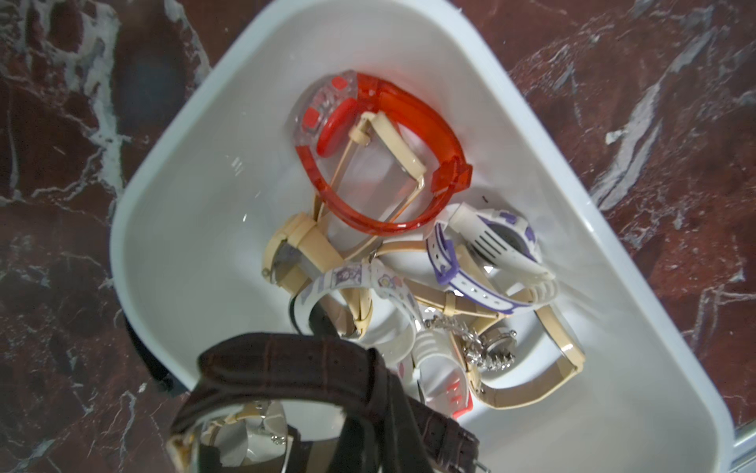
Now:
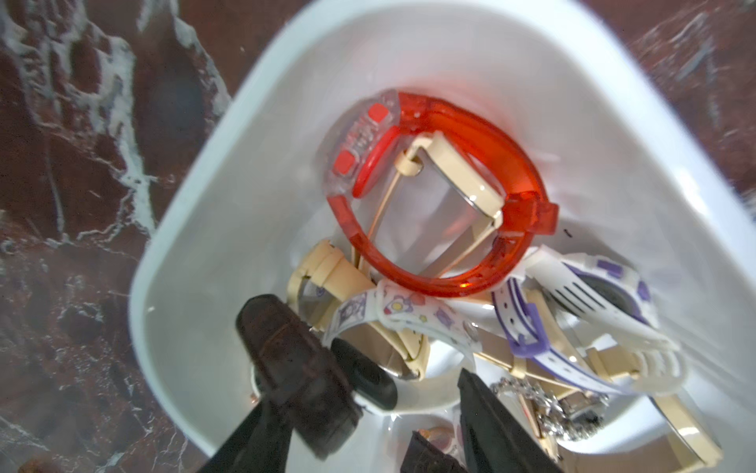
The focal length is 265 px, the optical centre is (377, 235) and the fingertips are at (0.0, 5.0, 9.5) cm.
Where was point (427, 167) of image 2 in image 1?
[374, 139]
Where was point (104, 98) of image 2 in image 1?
[83, 58]
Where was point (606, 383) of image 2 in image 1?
[503, 298]
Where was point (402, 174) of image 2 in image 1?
[354, 141]
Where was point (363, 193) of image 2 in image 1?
[325, 153]
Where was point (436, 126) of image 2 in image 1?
[384, 105]
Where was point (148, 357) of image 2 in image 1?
[127, 289]
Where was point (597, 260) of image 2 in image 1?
[500, 212]
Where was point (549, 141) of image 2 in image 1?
[465, 121]
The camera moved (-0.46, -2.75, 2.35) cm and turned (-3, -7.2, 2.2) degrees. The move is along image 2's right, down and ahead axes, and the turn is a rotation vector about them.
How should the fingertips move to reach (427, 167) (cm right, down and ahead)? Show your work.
Same point in image 1: (374, 139)
Lens distortion: small
With the camera's turn undone = (374, 139) rotated by (3, 7.2, -2.2) degrees = (404, 122)
Disparity in y = 122 − 167 = -45 px
Pixels from centre = 122 − 235 = -113 px
Depth = (focal length × move down − pixels from centre × move ahead) / disparity = (265 × (-2.75) − (-113) × 2.35) / (-45) = (-728.75 − (-265.55)) / (-45) = -463.2 / (-45) = 10.3 cm
Right of the camera = (x − centre x) × depth / focal length = (427 − 377) × 10.3 / 265 = 1.9 cm
Down from the camera = (y − centre y) × depth / focal length = (167 − 235) × 10.3 / 265 = -2.6 cm
Offset = (right, down, depth) − fingertips = (1.9, -2.6, 10.3) − (0.0, 5.0, 9.5) = (1.9, -7.6, 0.8) cm
Would the fingertips close on that exact spot? no
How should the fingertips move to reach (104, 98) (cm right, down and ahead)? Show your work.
Same point in image 1: (83, 58)
Lens distortion: small
With the camera's turn undone = (83, 58) rotated by (3, 7.2, -2.2) degrees = (135, 70)
Disparity in x = 135 − 104 = 31 px
Pixels from centre = 135 − 377 = -242 px
Depth = (focal length × move right − pixels from centre × move ahead) / disparity = (265 × (-0.46) − (-242) × 2.35) / 31 = (-121.9 − (-568.7)) / 31 = 446.8 / 31 = 14.4 cm
Right of the camera ≈ -14.9 cm
Down from the camera ≈ -7.0 cm
Offset = (right, down, depth) − fingertips = (-14.9, -7.0, 14.4) − (0.0, 5.0, 9.5) = (-14.9, -12.0, 4.9) cm
Would the fingertips close on that exact spot? no
